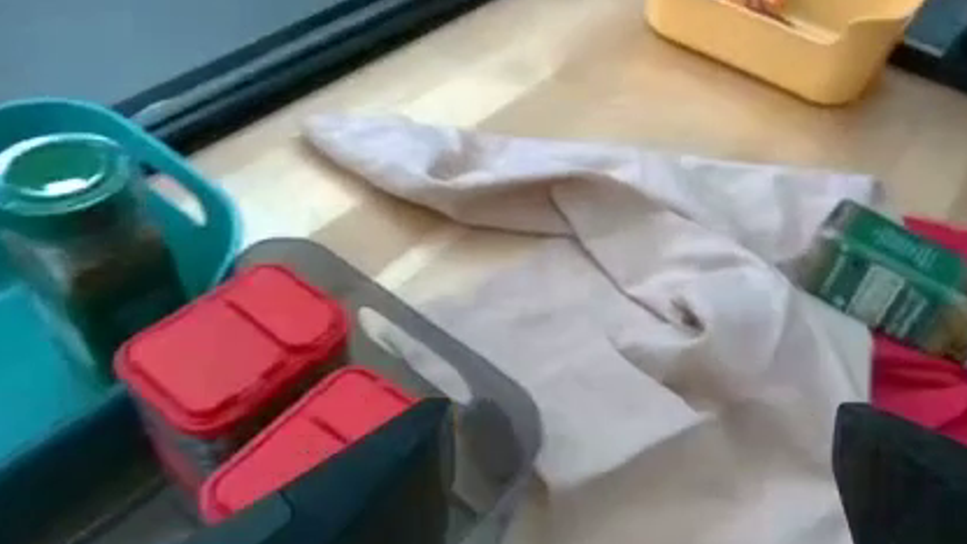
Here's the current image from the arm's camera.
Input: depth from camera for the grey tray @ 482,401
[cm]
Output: 26.0 cm
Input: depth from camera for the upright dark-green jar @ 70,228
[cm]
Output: 25.3 cm
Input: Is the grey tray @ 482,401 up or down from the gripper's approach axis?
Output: down
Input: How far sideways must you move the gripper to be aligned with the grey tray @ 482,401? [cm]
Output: 3.7 cm to the left
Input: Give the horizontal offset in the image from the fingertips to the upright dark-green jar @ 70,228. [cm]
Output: 17.6 cm to the left
